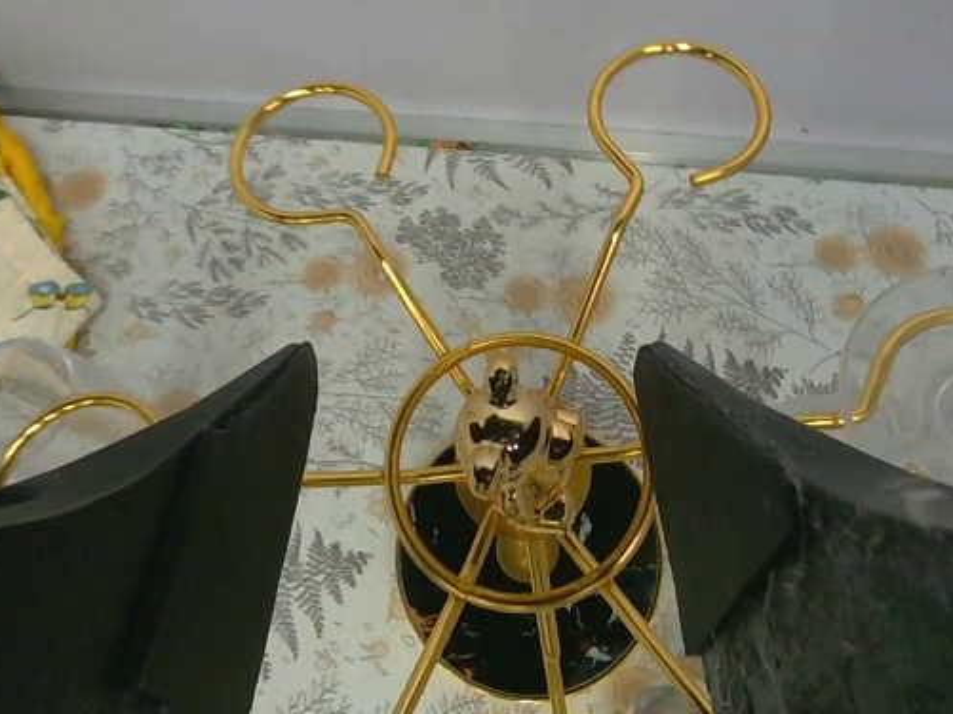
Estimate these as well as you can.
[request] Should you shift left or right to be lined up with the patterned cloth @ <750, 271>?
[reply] Right, no doubt.
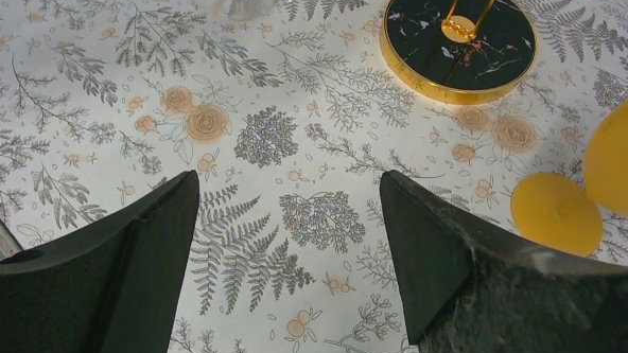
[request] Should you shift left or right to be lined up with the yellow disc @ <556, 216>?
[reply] Right, no doubt.
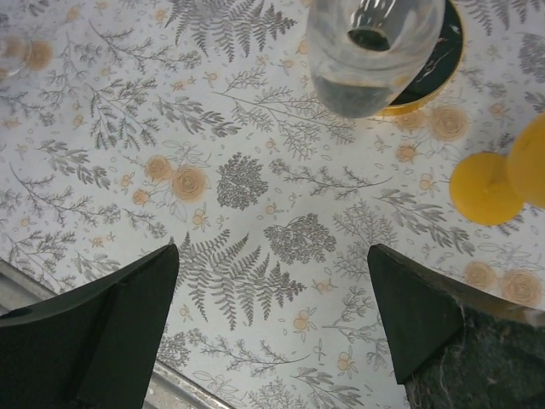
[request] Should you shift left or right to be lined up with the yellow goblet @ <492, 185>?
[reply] Right, no doubt.
